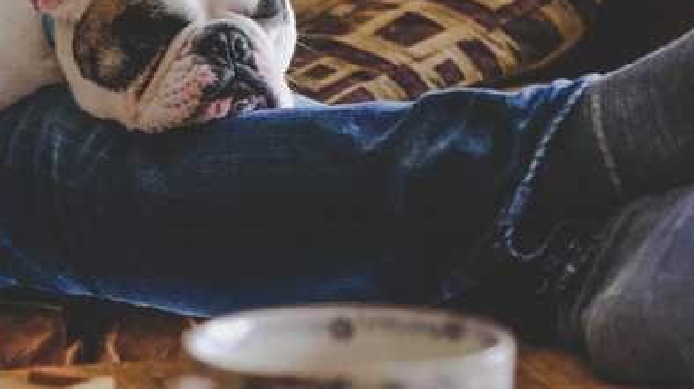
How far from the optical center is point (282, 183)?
31.0 inches

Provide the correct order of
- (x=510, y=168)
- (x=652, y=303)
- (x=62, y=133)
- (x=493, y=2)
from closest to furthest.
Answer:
(x=652, y=303) < (x=510, y=168) < (x=62, y=133) < (x=493, y=2)

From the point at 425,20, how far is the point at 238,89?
43cm

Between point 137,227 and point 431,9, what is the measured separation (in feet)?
2.07

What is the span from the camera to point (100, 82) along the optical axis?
1.02 metres

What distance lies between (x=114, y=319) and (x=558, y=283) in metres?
0.47

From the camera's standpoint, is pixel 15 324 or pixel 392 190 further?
pixel 15 324

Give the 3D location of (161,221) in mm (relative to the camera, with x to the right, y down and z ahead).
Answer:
(-132, 20, 828)

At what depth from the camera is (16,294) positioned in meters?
1.02

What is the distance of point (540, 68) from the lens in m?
1.41

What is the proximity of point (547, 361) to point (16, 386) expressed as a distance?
0.30 metres

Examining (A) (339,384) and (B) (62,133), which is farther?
(B) (62,133)

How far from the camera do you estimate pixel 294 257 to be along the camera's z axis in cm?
79

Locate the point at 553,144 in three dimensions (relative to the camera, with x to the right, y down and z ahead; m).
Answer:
(0.13, -0.03, 0.74)

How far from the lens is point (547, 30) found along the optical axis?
1.38 m

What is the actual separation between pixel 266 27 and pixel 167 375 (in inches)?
21.0

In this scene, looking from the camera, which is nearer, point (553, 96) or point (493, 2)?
point (553, 96)

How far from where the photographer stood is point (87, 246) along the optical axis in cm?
88

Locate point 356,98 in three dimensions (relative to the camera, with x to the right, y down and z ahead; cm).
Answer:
(1, -10, 124)

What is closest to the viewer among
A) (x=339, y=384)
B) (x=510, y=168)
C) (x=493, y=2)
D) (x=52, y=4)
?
(x=339, y=384)

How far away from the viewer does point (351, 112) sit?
0.79 meters

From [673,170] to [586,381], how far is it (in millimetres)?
156

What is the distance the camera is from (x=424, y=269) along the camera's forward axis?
77 centimetres
